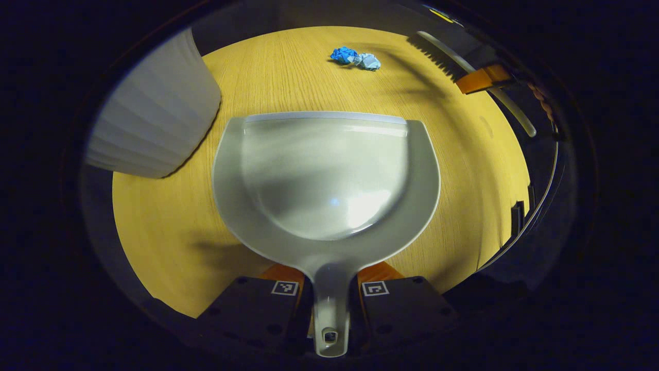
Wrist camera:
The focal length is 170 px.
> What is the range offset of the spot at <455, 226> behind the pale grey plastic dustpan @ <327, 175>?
by 2.1 centimeters
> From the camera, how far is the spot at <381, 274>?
It's 8.8 centimeters away.
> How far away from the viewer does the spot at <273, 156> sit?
Close to 13.2 centimeters.
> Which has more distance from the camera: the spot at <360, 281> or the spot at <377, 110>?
The spot at <377, 110>, I'd say.
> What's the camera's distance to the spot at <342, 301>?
Maybe 8.4 centimeters.
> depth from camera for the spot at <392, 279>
The depth is 8.2 centimeters.
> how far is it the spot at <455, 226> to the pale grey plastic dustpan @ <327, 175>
About 17.3 centimeters apart.
